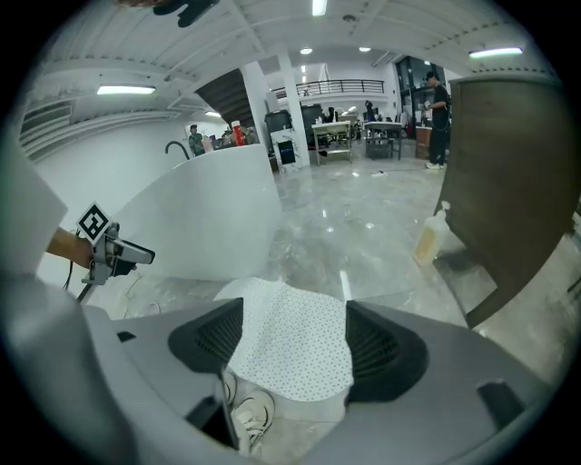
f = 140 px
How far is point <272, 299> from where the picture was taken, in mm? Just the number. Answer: 517
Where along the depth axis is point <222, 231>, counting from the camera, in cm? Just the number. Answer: 48.2
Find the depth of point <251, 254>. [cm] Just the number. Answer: 61.5
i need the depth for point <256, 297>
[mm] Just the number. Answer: 559
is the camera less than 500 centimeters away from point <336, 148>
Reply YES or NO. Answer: YES
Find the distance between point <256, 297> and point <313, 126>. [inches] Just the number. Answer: 110.7
